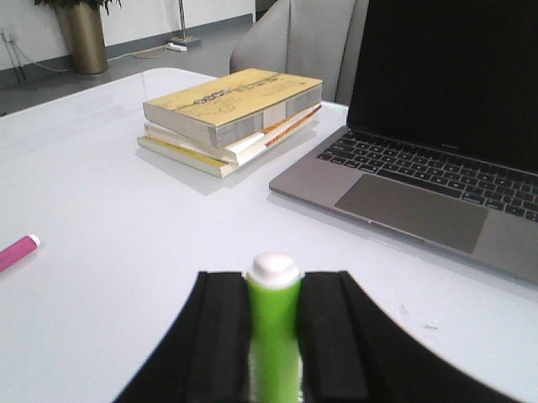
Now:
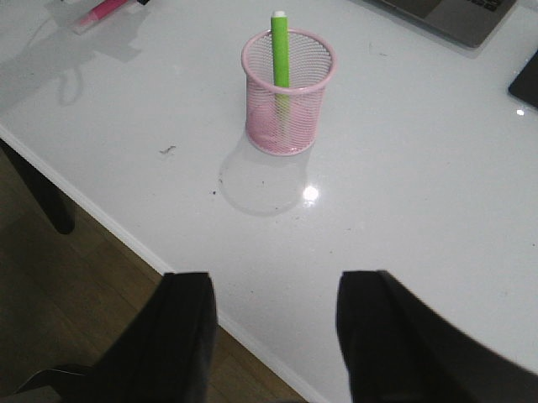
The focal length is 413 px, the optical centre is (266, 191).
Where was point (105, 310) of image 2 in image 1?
out of view
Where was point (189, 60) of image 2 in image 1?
[80, 391]
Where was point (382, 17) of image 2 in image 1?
[405, 256]
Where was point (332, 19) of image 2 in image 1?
[331, 269]
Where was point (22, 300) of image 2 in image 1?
out of view
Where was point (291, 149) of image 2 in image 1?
out of view
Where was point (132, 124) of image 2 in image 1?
out of view
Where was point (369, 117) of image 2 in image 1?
out of view
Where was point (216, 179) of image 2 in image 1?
out of view
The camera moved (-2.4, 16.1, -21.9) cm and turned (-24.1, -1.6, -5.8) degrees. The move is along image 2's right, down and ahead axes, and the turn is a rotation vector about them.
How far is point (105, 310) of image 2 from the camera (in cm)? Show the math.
Match in image 1: out of view, so can't triangulate
Estimated depth: about 107.8 cm
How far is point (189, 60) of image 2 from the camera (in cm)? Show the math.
Match in image 1: (80, 391)
Lens distortion: small
Corrected for the turn = (80, 391) rotated by (24.1, 1.6, 5.8) degrees = (101, 186)
Disparity in y = 186 - 60 = 126 px
Pixels from centre = 186 - 191 = -5 px
Depth = (focal length * move down - pixels from centre * move ahead) / disparity = (413 * 16.1 - (-5) * (-21.9)) / 126 = (6649.3 - 109.5) / 126 = 6539.8 / 126 = 51.9 cm
